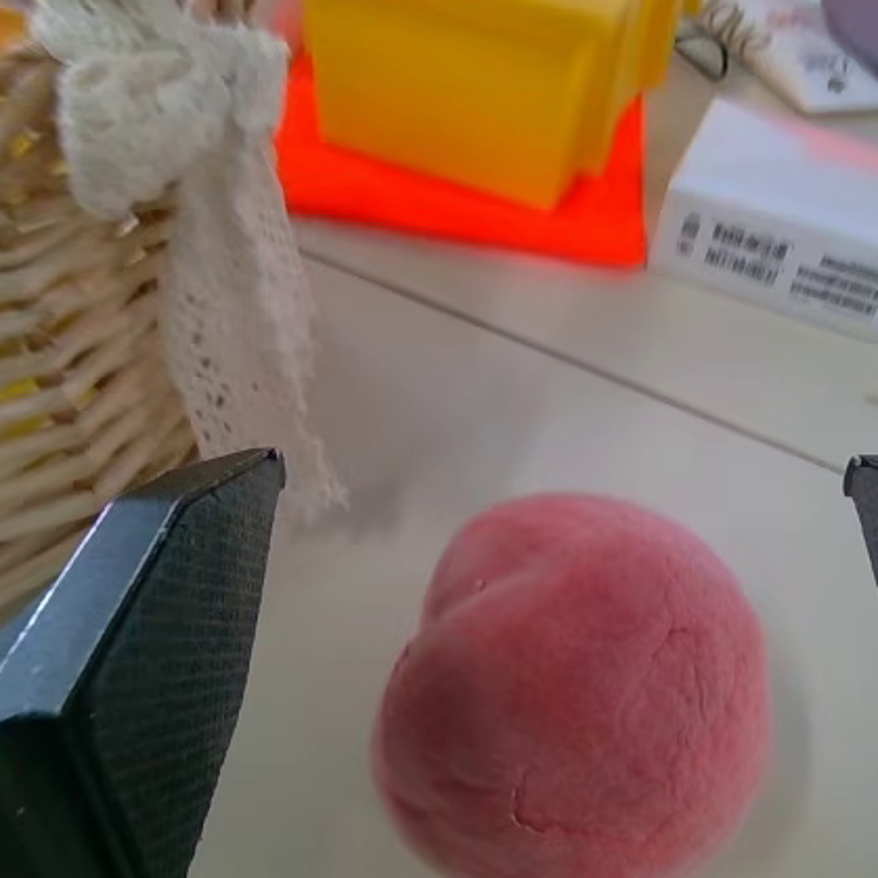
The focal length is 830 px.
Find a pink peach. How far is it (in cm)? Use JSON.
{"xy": [575, 694], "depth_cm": 12.0}
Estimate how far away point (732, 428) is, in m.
0.252
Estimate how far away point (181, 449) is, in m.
0.183
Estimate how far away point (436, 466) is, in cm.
22.5
